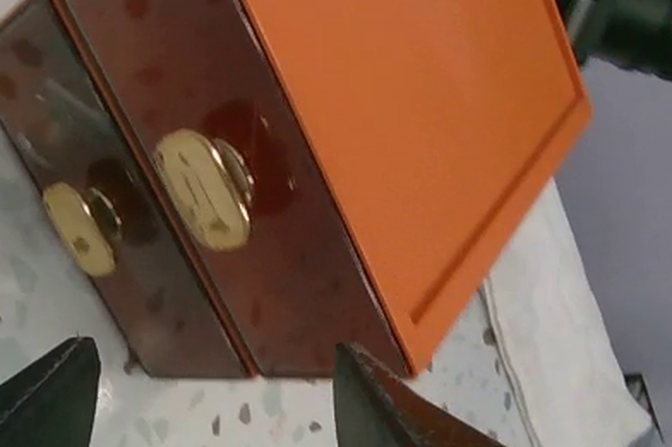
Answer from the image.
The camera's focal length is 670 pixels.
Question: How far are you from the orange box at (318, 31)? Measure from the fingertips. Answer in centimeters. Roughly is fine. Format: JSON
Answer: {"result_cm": 11}

